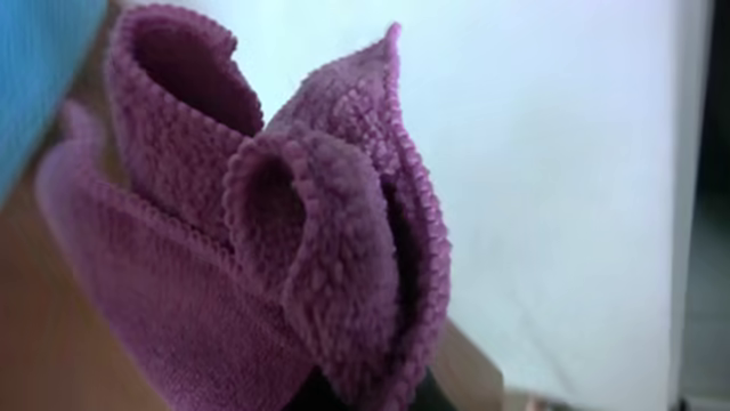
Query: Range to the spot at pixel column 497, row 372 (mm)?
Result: 966 millimetres
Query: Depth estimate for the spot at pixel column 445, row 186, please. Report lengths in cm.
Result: 45.0 centimetres
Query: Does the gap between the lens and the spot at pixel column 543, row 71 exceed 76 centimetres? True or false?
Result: false
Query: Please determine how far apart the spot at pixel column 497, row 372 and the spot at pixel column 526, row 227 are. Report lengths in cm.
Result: 63.2 centimetres
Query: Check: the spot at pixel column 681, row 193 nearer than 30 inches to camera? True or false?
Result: true
